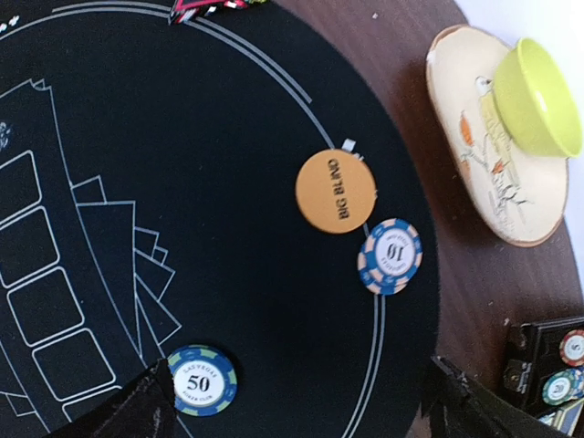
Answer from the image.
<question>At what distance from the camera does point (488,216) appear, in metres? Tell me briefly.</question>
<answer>Seen from the camera, point (488,216) lies at a depth of 0.19 m.</answer>
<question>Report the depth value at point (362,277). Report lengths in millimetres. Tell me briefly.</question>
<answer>Seen from the camera, point (362,277) lies at a depth of 175 mm.</answer>
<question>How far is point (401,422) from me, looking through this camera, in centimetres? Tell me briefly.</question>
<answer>In this image, the depth of point (401,422) is roughly 17 cm.</answer>
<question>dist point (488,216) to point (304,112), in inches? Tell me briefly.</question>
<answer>Going straight from point (488,216) to point (304,112) covers 6 in.</answer>
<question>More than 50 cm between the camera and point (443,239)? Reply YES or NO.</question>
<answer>NO</answer>
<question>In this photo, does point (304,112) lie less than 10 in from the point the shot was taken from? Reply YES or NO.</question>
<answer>YES</answer>
